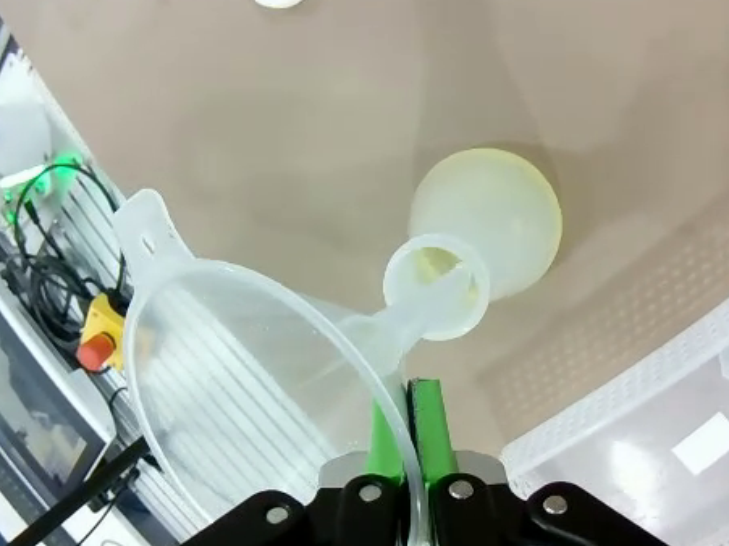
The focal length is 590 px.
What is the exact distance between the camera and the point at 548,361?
0.422m

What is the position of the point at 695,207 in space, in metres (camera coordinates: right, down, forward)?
(0.222, -0.044, 0.350)

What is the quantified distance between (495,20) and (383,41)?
0.081 meters

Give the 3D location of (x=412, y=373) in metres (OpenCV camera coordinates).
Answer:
(0.039, 0.081, 0.467)

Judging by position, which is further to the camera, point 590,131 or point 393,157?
point 393,157

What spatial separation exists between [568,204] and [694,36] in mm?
146

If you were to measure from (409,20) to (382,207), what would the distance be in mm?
139

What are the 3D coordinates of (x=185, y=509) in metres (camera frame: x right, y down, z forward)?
(-0.288, 0.377, 0.856)

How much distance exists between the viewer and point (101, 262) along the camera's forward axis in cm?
76.4

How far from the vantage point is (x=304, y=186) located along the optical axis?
1.491ft

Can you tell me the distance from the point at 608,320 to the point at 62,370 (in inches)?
29.97

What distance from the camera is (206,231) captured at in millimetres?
505

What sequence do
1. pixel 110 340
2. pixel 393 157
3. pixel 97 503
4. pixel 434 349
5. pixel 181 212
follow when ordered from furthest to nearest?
pixel 97 503
pixel 110 340
pixel 181 212
pixel 434 349
pixel 393 157

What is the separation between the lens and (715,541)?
0.407 meters

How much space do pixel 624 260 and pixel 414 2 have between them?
23.2 cm

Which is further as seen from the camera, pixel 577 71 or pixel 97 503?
pixel 97 503

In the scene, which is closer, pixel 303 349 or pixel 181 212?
pixel 303 349

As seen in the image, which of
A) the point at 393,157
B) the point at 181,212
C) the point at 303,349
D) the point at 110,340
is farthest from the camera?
the point at 110,340

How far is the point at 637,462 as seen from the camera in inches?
16.40

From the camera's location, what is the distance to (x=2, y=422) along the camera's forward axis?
36.22 inches

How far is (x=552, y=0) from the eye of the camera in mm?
345

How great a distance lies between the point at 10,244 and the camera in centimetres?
79.9

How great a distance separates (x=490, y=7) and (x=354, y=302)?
24.8cm
